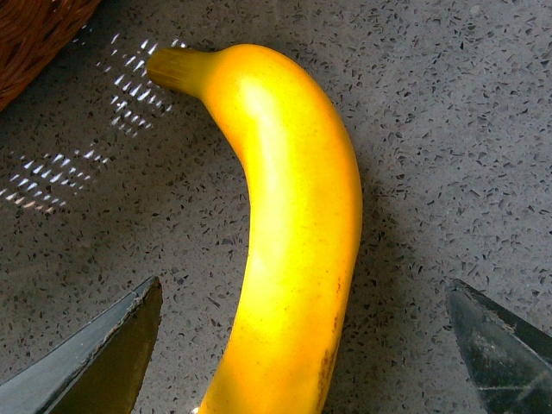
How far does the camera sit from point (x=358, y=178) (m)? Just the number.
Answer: 0.103
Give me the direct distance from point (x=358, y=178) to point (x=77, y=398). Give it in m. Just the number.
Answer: 0.086
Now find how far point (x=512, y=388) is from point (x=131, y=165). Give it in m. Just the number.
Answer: 0.144
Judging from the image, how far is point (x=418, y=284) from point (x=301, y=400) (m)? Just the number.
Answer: 0.062
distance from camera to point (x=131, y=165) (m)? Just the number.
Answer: 0.143
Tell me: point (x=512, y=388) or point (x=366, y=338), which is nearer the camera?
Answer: point (x=512, y=388)
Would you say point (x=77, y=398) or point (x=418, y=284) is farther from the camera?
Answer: point (x=418, y=284)
